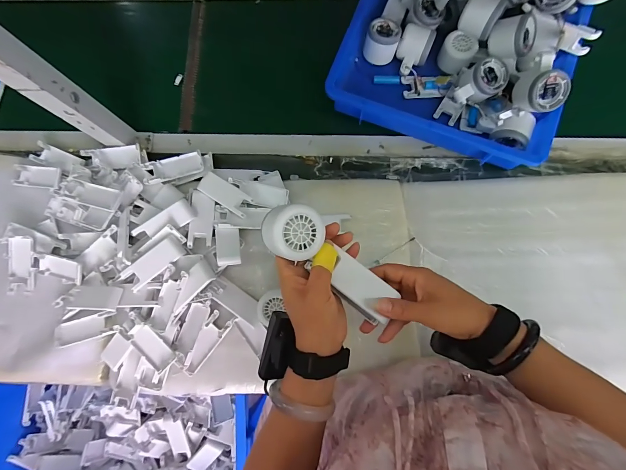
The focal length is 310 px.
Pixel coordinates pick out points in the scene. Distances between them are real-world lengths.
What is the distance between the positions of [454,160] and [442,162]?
0.81 inches

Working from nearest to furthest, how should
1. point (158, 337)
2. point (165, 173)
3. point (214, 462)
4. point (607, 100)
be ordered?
point (158, 337)
point (165, 173)
point (214, 462)
point (607, 100)

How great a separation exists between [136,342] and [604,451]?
55.8cm

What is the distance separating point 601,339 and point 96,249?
84.2 centimetres

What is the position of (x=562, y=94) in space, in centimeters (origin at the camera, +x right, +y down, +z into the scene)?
(37.2, -20.9, 46.2)

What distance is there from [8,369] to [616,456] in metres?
0.775

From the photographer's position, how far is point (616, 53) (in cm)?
66.7

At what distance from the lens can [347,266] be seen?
343 millimetres

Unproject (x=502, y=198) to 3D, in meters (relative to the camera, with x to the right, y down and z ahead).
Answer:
(0.321, -0.061, 0.528)

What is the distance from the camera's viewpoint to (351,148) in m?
0.571

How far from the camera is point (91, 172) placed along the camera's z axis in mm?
539

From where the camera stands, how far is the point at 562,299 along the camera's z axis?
19.96 inches

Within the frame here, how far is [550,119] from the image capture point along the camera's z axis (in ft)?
1.586

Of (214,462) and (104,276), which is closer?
(104,276)

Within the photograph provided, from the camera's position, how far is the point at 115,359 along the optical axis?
504 millimetres

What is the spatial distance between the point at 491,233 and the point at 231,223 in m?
0.436

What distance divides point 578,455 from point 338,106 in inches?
20.85

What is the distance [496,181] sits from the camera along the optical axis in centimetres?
53.4

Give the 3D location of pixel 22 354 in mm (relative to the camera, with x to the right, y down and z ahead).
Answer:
(-487, 200, 521)

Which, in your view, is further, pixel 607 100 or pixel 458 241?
pixel 607 100

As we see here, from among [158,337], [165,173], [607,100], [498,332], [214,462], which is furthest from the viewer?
[607,100]

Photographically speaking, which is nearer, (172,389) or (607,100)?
(172,389)

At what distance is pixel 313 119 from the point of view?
0.600 metres
